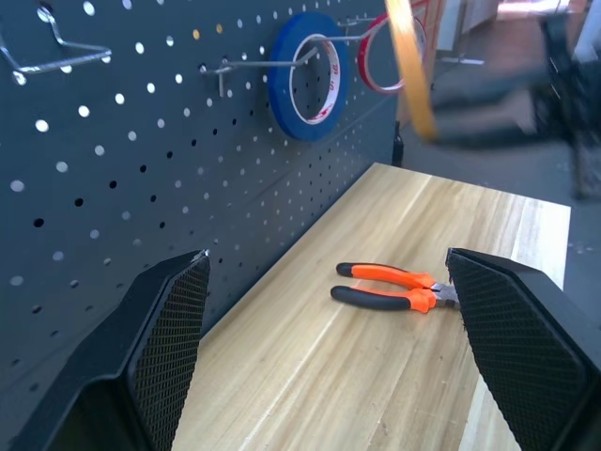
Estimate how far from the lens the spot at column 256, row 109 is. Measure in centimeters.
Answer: 32.7 cm
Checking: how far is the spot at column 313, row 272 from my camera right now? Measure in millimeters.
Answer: 423 mm
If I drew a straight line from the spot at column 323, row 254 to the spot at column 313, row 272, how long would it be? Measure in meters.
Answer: 0.033 m
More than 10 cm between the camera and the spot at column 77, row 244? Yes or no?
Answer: Yes
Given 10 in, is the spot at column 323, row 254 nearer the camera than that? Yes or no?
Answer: No
